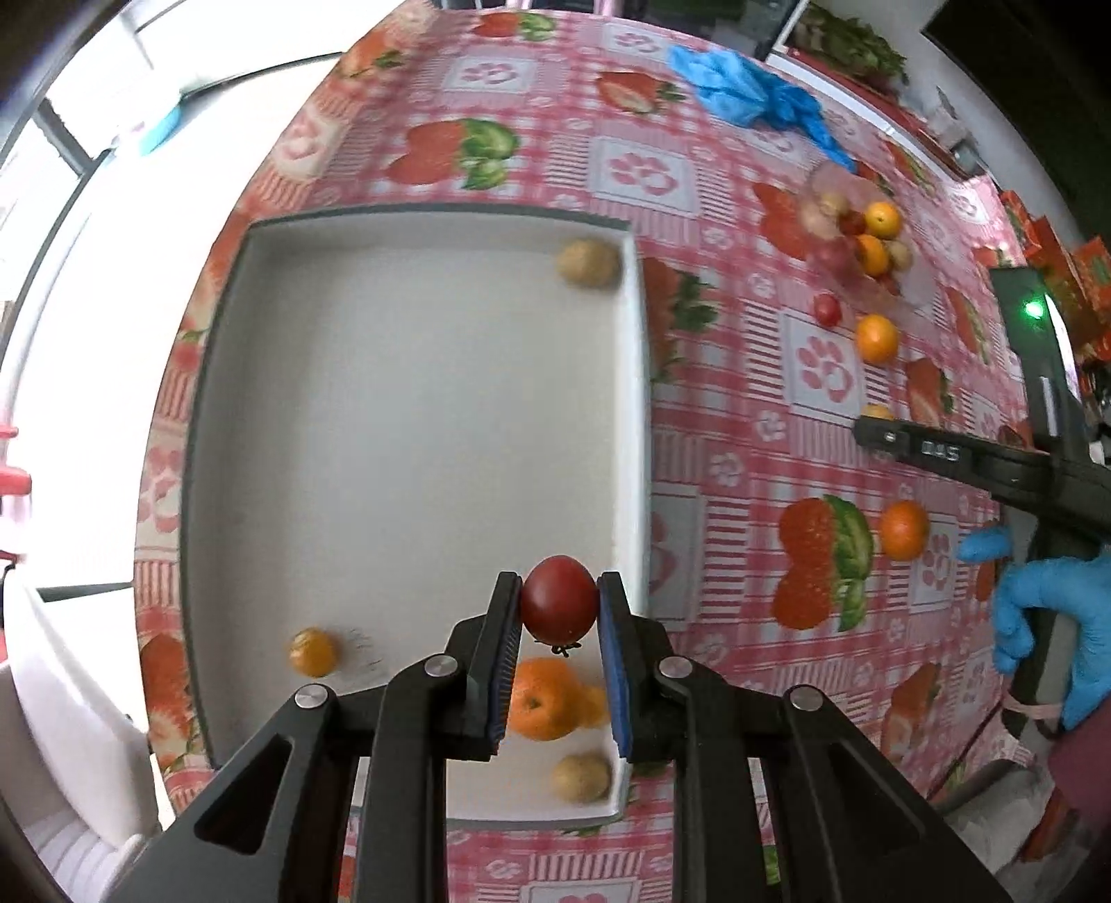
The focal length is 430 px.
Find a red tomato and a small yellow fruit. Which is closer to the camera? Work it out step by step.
Red tomato: at (561, 590), depth ≈ 10.8 cm
Small yellow fruit: at (580, 779), depth ≈ 16.7 cm
Comparison: 10.8 < 16.7
Answer: red tomato
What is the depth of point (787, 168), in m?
0.268
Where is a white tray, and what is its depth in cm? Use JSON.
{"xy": [418, 415], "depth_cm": 20.0}
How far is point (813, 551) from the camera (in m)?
0.222
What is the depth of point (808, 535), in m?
0.222
